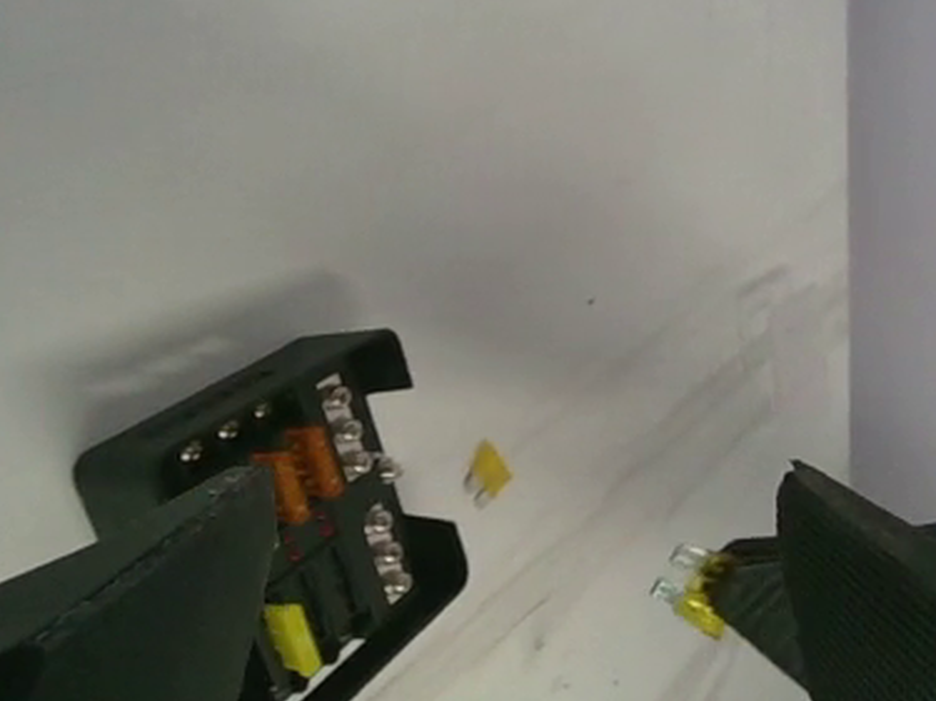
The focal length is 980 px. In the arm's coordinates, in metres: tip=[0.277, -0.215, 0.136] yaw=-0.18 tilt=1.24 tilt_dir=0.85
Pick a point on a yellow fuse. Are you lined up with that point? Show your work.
Yellow fuse: at (288, 619)
Where the gripper would land if lowered vertically: (28, 462)
Gap right in the image ≈ 0.049 m
Gap up in the image ≈ -0.039 m
Image right, in the arm's axes = (cos(yaw), sin(yaw)) = (cos(-0.18), sin(-0.18)) = (0.984, -0.179)
Image up, in the arm's axes = (-sin(yaw), cos(yaw)) = (0.179, 0.984)
Move = gap right · image right + gap up · image up = 0.049 · (0.984, -0.179) + (-0.039) · (0.179, 0.984) = (0.041, -0.047) m
Target = tip + move = (0.277, -0.215) + (0.041, -0.047) = (0.318, -0.262) m
Distance to move = √(0.041² + (-0.047)²) = 0.062 m
Lined up (within 0.02 m)? 0.062 ≥ 0.02, so no
